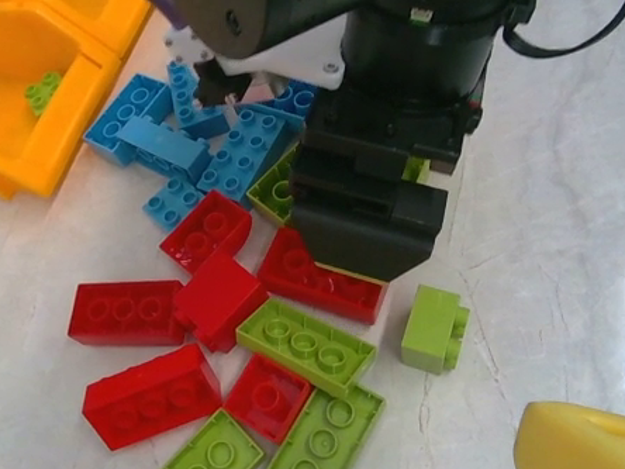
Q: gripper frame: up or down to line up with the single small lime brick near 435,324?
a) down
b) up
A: a) down
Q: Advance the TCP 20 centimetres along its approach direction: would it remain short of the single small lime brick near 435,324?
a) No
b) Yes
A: a) No
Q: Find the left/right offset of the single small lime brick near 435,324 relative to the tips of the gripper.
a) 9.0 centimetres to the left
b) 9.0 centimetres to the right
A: b) 9.0 centimetres to the right
